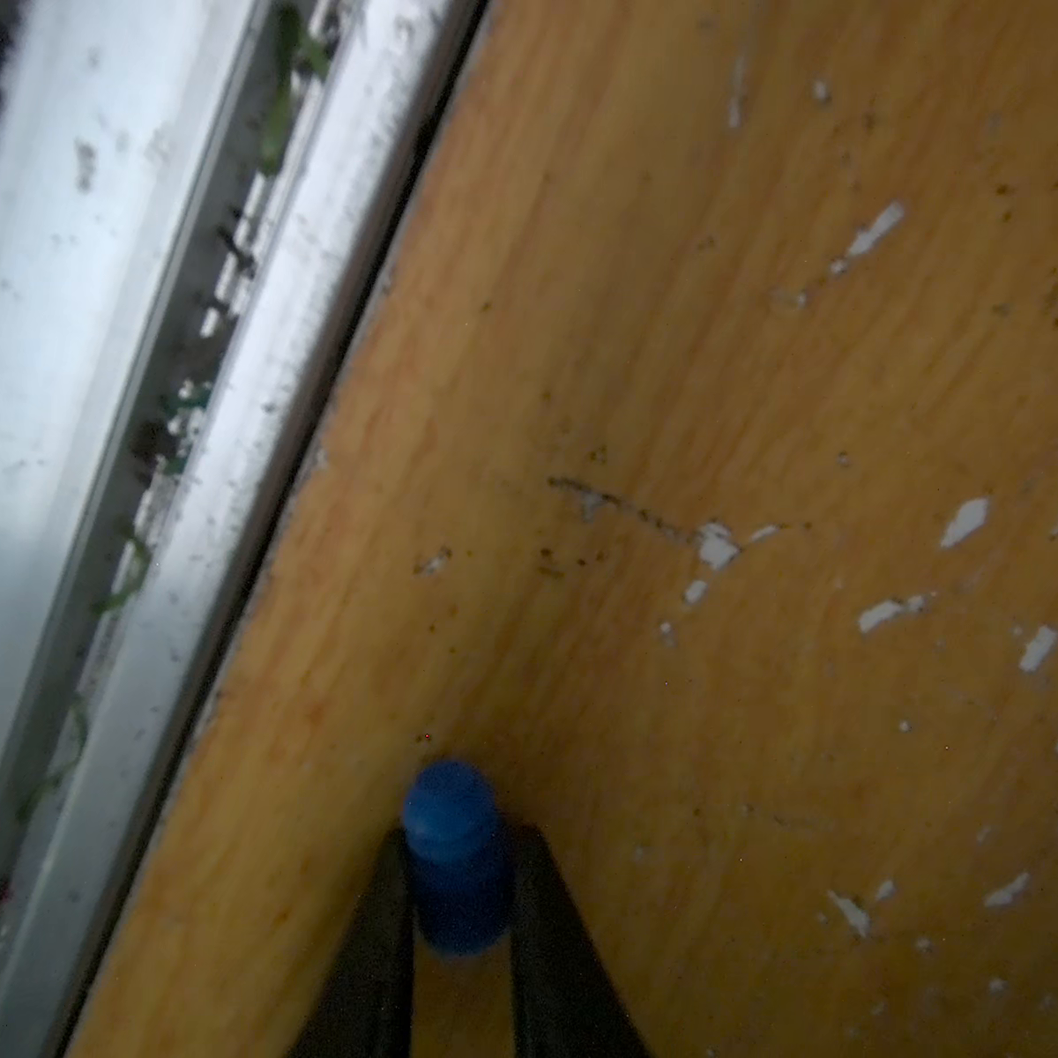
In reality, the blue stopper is 1.5 cm wide.
